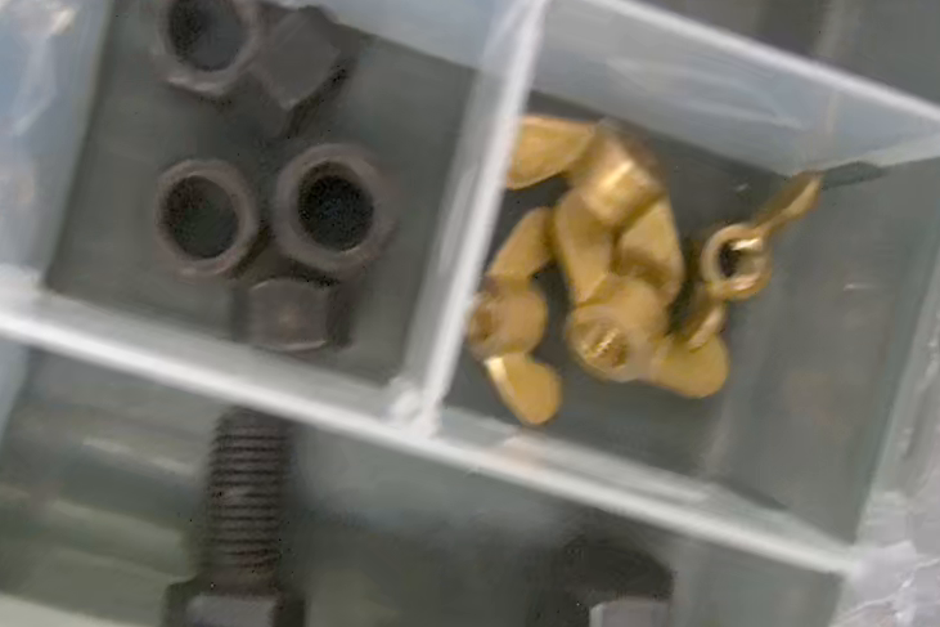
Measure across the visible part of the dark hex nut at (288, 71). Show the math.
Physical size ≈ 2.2 cm
Opposite edges: (244, 116), (336, 24)
Size in pixels = √((336 - 244)² + (116 - 24)²) = 130 px
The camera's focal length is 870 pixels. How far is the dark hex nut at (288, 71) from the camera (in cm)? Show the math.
Depth = focal length × physical size / size in pixels = 870 × 2.2 / 130 = 14.7 cm
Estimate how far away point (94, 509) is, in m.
0.176
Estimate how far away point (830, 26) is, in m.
0.182
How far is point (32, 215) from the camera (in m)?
0.155
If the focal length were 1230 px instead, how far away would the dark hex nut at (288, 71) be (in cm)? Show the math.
Depth = focal length × physical size / size in pixels = 1230 × 2.2 / 130 = 20.8 cm
